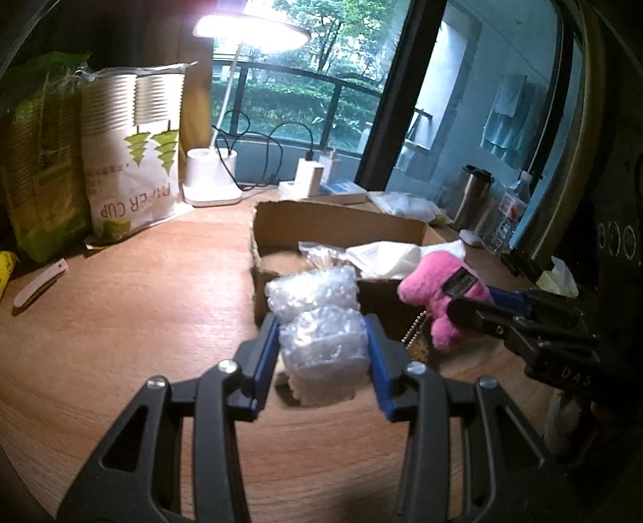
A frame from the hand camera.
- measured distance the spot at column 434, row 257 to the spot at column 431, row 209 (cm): 42
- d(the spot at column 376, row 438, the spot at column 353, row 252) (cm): 19
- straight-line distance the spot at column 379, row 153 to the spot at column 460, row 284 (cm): 54
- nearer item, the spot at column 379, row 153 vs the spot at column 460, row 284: spot at column 460, row 284
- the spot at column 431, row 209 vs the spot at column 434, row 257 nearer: spot at column 434, row 257
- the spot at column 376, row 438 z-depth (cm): 16
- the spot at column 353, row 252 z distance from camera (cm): 27
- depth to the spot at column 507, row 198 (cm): 45
